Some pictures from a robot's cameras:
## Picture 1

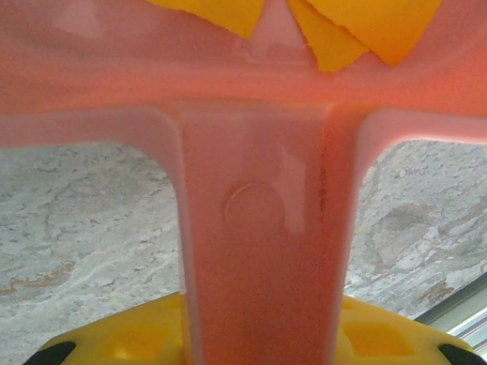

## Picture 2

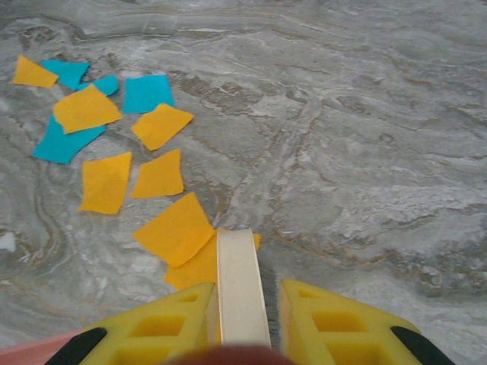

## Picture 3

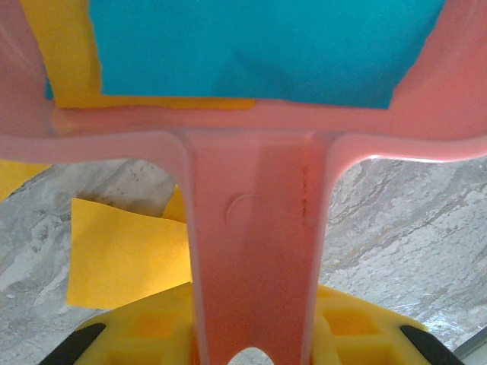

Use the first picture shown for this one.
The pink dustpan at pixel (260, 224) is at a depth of 5.6 cm.
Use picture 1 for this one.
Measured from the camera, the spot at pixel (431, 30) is 8.0 cm away.
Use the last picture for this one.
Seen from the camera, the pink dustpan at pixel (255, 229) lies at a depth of 5.9 cm.
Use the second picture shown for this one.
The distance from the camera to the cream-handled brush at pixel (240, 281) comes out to 15.5 cm.
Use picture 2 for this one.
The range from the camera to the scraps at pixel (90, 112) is 33.0 cm.
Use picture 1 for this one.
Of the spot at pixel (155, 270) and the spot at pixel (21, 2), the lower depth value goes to the spot at pixel (21, 2).
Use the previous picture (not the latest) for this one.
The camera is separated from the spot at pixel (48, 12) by 42.2 cm.
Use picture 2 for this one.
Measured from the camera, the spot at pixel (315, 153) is 29.6 cm away.
